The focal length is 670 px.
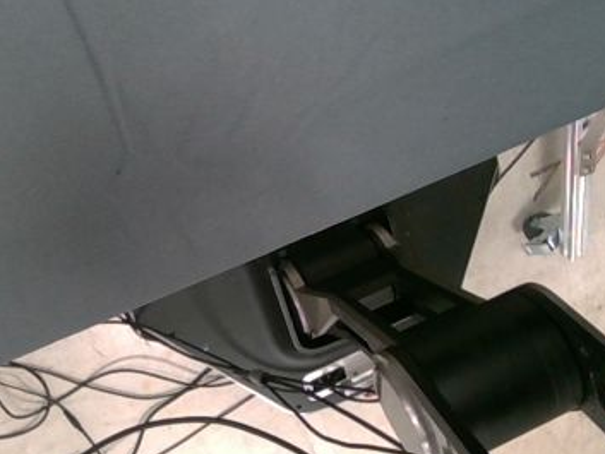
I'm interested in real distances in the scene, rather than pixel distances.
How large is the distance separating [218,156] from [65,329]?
0.10m

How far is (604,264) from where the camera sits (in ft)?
5.73

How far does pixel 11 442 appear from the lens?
53.08 inches

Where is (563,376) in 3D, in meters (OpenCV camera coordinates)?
(0.227, 0.131, 0.611)

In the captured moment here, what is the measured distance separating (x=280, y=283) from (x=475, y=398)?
0.46 metres

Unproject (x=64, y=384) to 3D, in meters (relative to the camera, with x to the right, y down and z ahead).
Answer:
(-0.495, 0.328, 1.341)

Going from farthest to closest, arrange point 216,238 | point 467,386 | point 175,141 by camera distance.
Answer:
1. point 467,386
2. point 216,238
3. point 175,141

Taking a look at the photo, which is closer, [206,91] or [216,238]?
[206,91]

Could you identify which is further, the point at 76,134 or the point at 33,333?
the point at 33,333

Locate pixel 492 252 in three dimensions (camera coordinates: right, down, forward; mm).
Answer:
(436, 60, 1605)

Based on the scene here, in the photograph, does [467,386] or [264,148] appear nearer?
[264,148]

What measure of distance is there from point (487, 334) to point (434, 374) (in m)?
0.06

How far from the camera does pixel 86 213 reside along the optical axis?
0.900 ft

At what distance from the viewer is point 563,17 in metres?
0.34

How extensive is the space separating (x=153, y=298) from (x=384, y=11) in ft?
0.54

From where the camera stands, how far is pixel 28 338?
284 mm

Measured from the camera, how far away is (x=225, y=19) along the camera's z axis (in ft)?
0.88

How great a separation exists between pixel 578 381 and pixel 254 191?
436 mm

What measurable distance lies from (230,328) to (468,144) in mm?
725

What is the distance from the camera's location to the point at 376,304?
91.5cm

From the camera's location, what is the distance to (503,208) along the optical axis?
1.57 m

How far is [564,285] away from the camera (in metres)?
1.72

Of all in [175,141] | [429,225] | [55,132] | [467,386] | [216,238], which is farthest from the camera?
[429,225]
